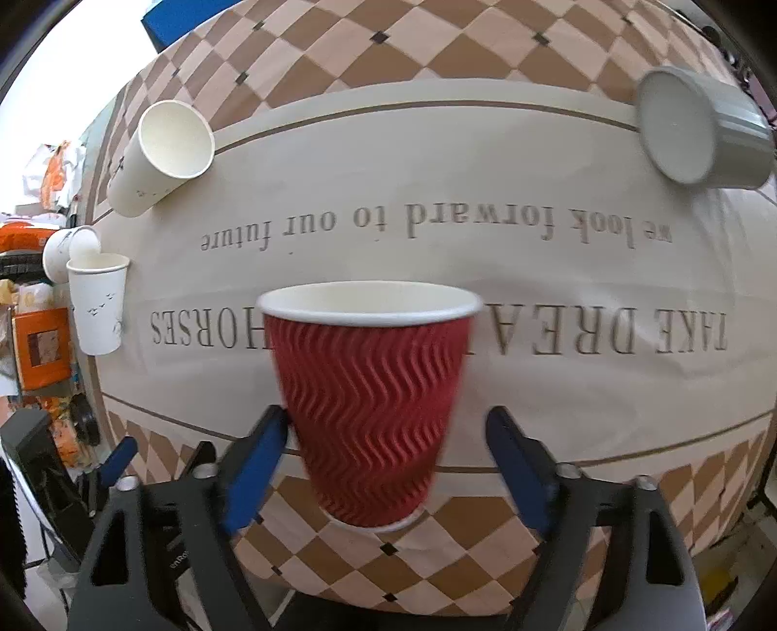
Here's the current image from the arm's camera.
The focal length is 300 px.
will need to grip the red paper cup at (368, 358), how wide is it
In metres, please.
~0.068 m

